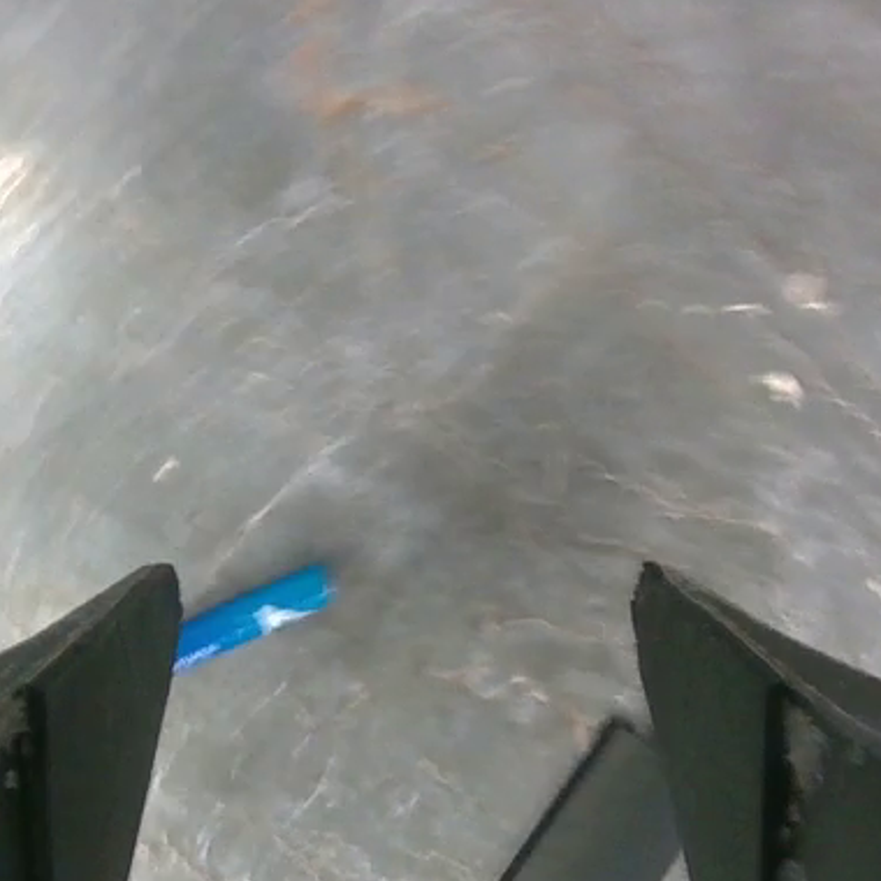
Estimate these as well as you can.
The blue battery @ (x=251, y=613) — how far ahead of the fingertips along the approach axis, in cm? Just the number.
2.8
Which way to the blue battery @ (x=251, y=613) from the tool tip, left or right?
left
